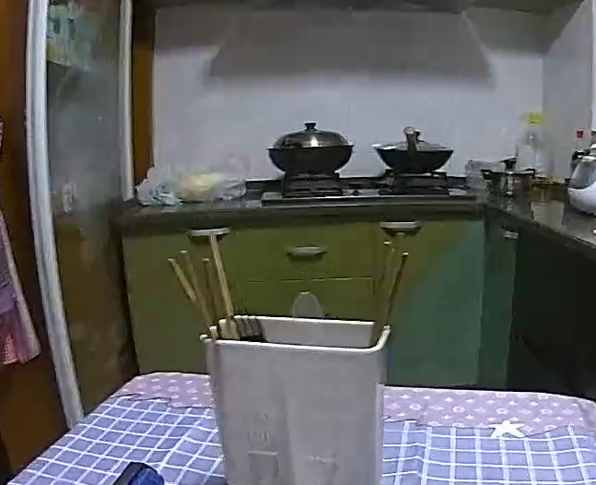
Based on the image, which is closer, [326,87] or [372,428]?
[372,428]

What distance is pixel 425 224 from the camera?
1.921 metres

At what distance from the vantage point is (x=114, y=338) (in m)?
1.847

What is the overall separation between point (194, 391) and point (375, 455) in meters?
0.350

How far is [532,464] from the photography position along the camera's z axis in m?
0.491

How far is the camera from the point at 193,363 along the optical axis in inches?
79.83

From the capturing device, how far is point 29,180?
1.327m

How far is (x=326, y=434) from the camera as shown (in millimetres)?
430

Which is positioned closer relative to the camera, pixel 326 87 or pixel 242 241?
pixel 242 241

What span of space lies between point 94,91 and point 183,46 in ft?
2.323

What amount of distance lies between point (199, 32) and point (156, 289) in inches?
44.07

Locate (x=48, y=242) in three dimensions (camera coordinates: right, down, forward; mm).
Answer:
(-632, -16, 1338)

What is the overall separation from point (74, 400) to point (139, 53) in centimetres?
139.9

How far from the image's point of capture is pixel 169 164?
239.3 centimetres

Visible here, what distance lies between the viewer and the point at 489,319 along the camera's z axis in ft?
6.273

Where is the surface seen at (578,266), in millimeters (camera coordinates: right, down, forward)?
(673, 46, 1256)

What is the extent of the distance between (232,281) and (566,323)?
3.641 ft

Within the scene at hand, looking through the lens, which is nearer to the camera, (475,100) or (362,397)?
(362,397)

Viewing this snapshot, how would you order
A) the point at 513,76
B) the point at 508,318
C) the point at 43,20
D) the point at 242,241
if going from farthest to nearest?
the point at 513,76 > the point at 242,241 > the point at 508,318 > the point at 43,20

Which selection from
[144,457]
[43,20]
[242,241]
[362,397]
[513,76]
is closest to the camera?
[362,397]

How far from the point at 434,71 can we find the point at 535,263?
46.11 inches

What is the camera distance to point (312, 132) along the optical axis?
2101 millimetres

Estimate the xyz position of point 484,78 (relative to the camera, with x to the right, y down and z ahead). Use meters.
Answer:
(0.798, -0.745, 2.359)
